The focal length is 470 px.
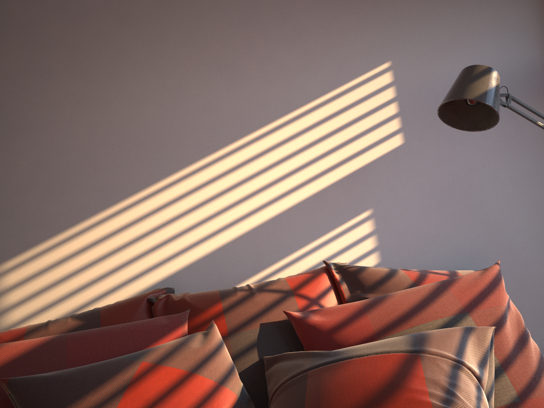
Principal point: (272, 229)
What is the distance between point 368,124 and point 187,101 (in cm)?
79

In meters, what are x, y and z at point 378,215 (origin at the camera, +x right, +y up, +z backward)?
(0.46, 0.06, -2.04)

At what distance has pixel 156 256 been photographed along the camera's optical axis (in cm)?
191

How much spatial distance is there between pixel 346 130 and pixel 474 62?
695 mm

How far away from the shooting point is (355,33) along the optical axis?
6.86 ft

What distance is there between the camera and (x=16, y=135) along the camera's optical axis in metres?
1.87

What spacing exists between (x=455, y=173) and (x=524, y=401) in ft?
3.76

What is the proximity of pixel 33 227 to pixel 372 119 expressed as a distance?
148cm

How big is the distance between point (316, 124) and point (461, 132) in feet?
2.18

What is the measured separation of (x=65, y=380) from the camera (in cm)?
115

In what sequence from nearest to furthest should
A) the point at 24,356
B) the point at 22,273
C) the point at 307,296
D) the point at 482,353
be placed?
1. the point at 482,353
2. the point at 24,356
3. the point at 307,296
4. the point at 22,273

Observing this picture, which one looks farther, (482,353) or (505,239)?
(505,239)

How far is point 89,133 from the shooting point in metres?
1.91

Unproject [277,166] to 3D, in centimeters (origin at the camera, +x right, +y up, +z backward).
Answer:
(2, 27, -200)

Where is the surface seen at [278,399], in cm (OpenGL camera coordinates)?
(2, -43, -120)

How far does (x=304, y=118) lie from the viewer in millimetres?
2029

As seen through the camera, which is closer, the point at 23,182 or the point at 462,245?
the point at 23,182

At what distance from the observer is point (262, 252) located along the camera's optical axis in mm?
1963

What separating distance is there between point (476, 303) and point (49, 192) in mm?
1615

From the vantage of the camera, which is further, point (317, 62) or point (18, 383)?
point (317, 62)

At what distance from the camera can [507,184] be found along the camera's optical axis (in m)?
2.13

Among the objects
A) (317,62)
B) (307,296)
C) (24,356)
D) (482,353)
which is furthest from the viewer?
(317,62)

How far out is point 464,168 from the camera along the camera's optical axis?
2107mm
